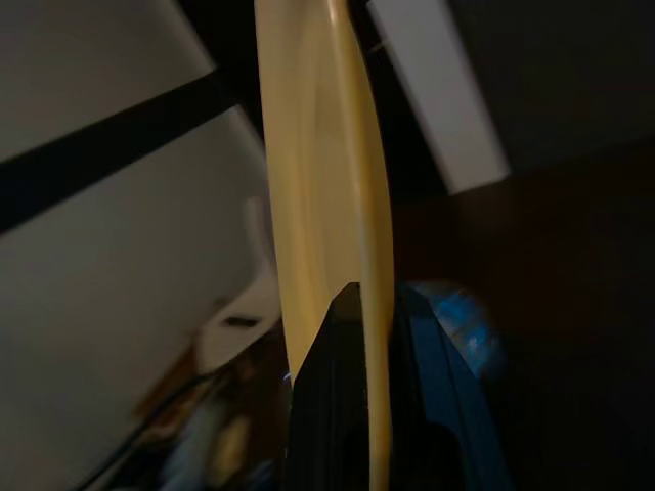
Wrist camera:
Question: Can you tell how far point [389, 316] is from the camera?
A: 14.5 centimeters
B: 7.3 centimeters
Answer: B

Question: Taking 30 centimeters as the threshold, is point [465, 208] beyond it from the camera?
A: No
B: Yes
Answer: B

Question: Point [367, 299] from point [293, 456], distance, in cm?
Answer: 2.6 centimeters.

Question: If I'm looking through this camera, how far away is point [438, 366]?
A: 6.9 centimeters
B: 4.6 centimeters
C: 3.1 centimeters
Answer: A

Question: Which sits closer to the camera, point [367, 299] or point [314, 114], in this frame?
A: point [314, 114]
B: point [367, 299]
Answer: B

